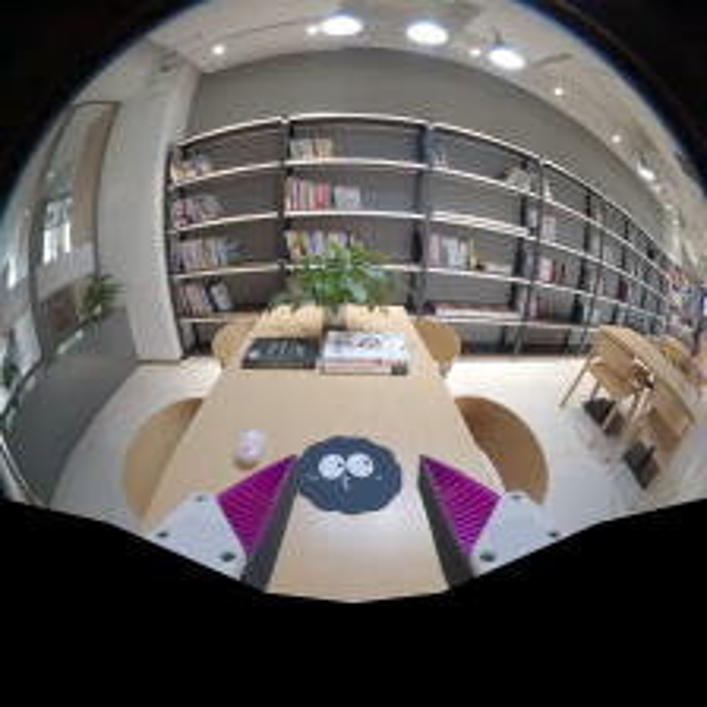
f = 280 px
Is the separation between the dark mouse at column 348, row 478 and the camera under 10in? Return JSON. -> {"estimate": false}
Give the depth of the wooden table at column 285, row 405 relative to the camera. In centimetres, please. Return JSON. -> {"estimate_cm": 70.6}
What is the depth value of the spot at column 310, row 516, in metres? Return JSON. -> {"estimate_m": 0.428}
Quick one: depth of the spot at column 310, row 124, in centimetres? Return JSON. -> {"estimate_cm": 166.2}
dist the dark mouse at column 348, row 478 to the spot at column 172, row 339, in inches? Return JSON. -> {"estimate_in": 96.5}
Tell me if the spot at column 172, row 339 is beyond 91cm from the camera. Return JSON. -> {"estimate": true}
